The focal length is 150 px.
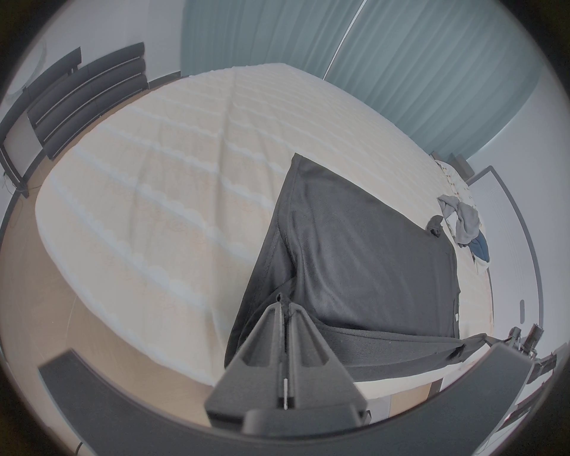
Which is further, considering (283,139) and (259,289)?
(283,139)

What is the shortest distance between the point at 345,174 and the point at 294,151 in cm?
11.6

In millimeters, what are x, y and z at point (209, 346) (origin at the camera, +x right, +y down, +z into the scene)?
(-72, 114, 117)

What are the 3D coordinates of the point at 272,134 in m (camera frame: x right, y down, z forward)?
(-0.024, -0.191, 0.287)

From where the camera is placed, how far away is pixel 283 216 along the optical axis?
0.204 m

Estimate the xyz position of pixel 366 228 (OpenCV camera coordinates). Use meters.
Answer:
(0.141, 0.001, 0.244)

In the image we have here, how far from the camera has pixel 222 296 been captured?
0.143 m

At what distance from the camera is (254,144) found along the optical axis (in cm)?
25.8

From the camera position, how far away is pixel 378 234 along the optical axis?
24.8 centimetres

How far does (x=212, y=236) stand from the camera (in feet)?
0.545

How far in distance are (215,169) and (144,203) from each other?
0.108 m

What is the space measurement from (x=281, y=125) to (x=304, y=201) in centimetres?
21.7

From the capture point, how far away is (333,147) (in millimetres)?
339

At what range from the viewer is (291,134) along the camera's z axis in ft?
1.014

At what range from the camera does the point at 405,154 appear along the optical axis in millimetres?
571

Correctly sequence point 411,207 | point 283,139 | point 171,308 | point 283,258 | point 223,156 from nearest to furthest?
point 171,308 < point 283,258 < point 223,156 < point 283,139 < point 411,207

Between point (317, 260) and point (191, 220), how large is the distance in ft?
0.533

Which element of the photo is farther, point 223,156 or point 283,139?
point 283,139

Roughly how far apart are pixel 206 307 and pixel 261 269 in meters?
0.070

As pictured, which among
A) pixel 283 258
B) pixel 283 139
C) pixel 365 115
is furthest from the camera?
pixel 365 115

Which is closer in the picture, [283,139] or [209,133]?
[209,133]

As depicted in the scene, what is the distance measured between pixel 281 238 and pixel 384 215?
0.227m

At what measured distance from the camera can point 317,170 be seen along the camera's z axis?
0.885ft
